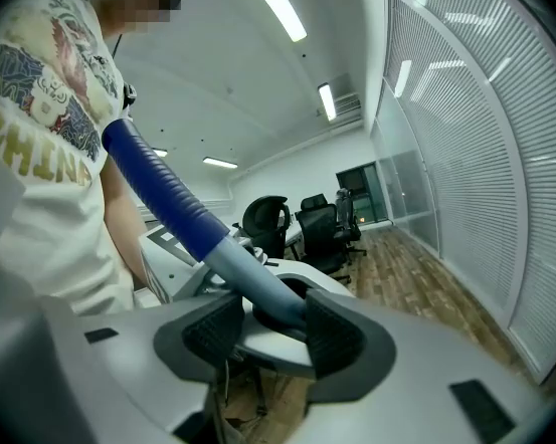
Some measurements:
which nearer the spot at (229, 134) or the spot at (340, 270) = spot at (340, 270)
sensor-to-spot at (193, 187) distance (cm) = 406
the spot at (248, 181) observed depth (cm) = 521
viewer distance to the spot at (360, 108) (cm) = 302
camera-to-spot at (159, 150) distance (cm) = 228
direct distance the spot at (248, 181)–the spot at (193, 187) (cm) = 191
camera-to-spot at (302, 109) distance (cm) = 336
